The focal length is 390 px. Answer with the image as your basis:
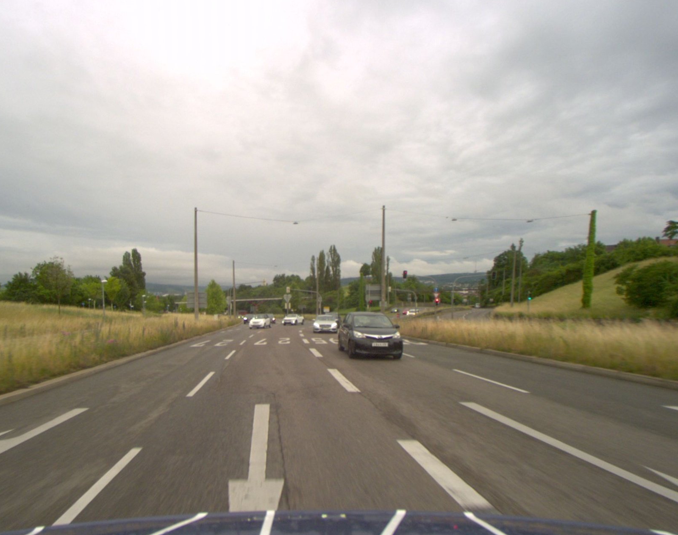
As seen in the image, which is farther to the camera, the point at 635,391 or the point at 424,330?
the point at 424,330

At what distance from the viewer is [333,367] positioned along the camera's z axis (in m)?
10.9

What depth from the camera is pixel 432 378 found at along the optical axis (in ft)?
31.8

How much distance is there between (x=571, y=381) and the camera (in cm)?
1014

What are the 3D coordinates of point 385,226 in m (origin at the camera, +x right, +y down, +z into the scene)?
(3.97, -3.73, 39.28)

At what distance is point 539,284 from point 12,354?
89.2 meters

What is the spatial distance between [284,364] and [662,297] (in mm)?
37881

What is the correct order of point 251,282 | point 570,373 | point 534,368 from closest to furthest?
point 570,373 → point 534,368 → point 251,282

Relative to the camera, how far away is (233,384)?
855 centimetres

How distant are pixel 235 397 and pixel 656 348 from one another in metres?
10.3

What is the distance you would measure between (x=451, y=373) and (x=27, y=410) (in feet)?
31.8

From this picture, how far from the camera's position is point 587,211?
45367mm

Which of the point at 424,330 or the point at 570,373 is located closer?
the point at 570,373

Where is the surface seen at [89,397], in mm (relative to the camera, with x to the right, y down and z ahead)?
(-5226, 2666, 7000)

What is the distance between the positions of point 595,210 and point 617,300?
30.7 feet

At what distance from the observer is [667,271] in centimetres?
3707

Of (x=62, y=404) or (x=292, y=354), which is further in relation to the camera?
(x=292, y=354)

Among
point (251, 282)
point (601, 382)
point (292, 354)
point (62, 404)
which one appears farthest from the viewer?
point (251, 282)

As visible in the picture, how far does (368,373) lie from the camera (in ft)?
33.0

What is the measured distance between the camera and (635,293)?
39056 mm

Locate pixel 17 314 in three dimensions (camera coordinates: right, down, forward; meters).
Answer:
(-23.45, 3.23, 24.27)

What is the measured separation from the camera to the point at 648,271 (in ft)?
126

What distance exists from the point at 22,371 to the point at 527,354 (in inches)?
582
